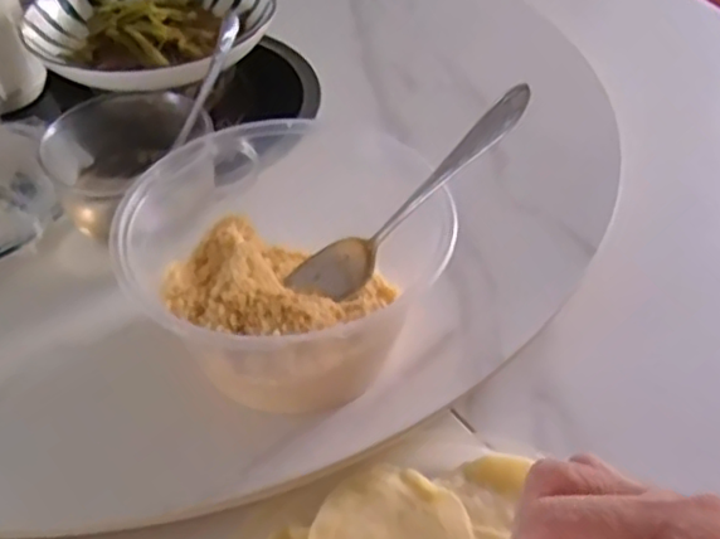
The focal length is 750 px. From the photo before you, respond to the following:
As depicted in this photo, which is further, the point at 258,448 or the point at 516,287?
the point at 516,287

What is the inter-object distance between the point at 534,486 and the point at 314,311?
171mm

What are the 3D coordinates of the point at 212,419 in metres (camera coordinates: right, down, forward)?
(-0.080, 0.081, 0.403)

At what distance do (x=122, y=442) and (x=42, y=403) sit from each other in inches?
1.97

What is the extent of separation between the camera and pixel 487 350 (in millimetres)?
433

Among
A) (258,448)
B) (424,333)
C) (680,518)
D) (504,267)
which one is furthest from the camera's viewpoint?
(504,267)

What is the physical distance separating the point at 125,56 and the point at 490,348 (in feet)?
1.103

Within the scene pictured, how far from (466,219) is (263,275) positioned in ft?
0.550

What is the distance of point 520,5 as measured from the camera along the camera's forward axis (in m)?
0.745

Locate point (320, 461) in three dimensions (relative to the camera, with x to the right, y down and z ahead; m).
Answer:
(-0.021, 0.100, 0.390)

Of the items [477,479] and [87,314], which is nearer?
[477,479]

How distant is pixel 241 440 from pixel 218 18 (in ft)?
1.194

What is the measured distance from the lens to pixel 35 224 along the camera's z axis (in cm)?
47.3

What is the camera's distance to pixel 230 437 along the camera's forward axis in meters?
0.396

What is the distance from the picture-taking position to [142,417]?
40.6 cm

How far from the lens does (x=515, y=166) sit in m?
0.557

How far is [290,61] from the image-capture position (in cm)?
67.3

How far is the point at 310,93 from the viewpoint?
0.640 m

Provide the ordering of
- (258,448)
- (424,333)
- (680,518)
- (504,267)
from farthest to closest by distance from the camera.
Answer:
(504,267)
(424,333)
(258,448)
(680,518)

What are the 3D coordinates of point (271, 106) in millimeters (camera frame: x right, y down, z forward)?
(-75, -138, 636)

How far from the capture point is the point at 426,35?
0.696 metres

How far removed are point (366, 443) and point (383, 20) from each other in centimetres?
46.6

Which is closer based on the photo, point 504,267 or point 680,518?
point 680,518
